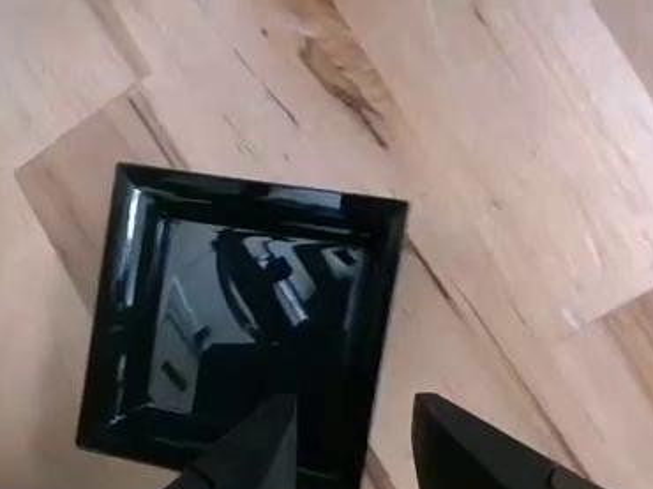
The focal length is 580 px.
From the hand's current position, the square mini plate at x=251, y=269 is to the left.
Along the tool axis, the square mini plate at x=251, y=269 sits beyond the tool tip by 3.2cm.
